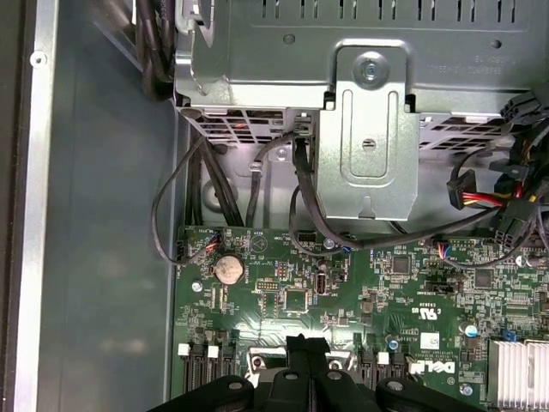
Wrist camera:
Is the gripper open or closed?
The gripper looks closed, with its black fingers together at the bottom edge.
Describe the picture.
A black gripper reaches over a green circuit board inside an open metal computer case with cables and a metal cage above the board.
Which lies at a shorter distance from the camera: the spot at (437, 67) or the spot at (201, 52)?
The spot at (201, 52)
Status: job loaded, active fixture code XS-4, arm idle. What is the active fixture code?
XS-4
Range to the metal drive cage at (369, 129)?
16 centimetres
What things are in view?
Green circuit board, coin cell battery, black cables, metal cage, white heatsink-like block, black gripper
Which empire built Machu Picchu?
The Inca Empire
